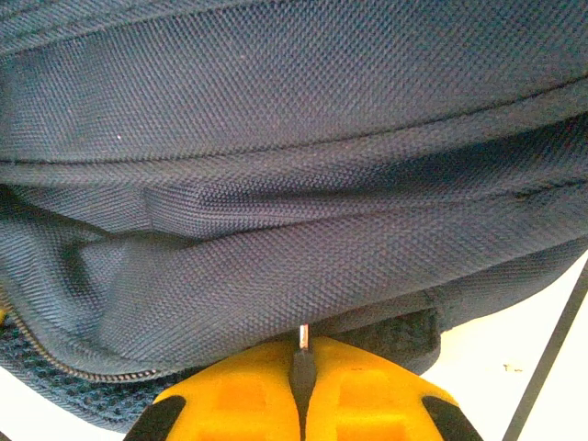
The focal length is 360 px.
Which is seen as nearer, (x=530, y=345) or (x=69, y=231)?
(x=69, y=231)

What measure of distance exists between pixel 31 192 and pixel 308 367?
3.01 inches

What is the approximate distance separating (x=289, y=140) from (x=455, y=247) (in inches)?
1.31

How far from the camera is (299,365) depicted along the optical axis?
0.07 m

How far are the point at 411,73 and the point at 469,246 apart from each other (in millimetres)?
30

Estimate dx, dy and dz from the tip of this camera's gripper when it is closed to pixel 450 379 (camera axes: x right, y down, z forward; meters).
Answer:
(0.051, 0.018, 0.028)

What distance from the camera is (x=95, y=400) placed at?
11.0 centimetres

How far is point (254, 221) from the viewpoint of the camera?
0.07m

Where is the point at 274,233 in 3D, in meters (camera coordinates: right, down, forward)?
(-0.004, 0.002, 0.068)

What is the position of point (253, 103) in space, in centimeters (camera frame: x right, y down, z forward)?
(-0.7, -2.0, 6.0)

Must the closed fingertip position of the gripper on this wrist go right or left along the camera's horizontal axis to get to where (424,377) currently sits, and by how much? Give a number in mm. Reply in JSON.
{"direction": "right", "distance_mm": 43}

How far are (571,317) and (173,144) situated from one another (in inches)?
5.07

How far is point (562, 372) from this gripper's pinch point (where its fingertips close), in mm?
86

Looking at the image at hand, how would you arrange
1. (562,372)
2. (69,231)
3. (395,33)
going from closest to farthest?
(395,33) < (69,231) < (562,372)

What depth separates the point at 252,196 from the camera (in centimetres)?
6.6

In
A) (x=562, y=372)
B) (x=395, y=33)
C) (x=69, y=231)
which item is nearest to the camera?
(x=395, y=33)

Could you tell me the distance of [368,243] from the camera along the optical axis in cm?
6.3

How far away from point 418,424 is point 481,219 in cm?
3.4

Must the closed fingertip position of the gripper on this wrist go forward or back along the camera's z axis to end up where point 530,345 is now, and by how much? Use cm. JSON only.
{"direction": "forward", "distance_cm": 2.3}

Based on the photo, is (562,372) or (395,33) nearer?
(395,33)

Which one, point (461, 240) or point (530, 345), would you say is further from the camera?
point (530, 345)

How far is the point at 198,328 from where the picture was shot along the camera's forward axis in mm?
69

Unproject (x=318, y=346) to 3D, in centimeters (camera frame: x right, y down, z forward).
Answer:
(0.6, 2.8, 8.3)

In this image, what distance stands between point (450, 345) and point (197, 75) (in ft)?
0.37

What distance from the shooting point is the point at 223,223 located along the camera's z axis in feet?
0.23

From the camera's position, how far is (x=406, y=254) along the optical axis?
62mm

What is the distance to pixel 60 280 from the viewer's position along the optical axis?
0.09m
